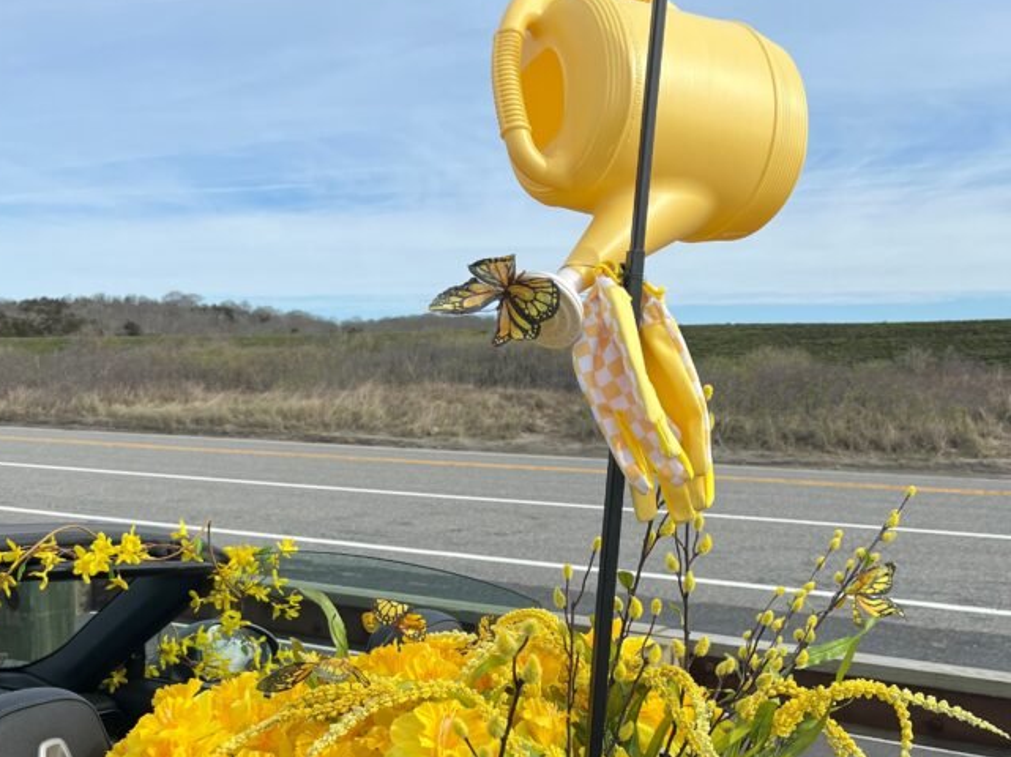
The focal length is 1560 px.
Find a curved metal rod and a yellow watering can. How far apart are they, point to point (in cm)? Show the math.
Curved metal rod: at (634, 275), depth ≈ 144.9 cm
Yellow watering can: at (603, 122), depth ≈ 143.4 cm
Difference in the image plane ≈ 14.2 cm
Depth difference = 144.9 - 143.4 = 1.5 cm
Distance = sqrt(difference in the image plane^2 + depth difference^2) = sqrt(14.2^2 + 1.5^2) = 14.3 cm
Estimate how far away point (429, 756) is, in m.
1.400
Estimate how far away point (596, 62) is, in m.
1.441
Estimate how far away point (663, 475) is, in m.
1.428
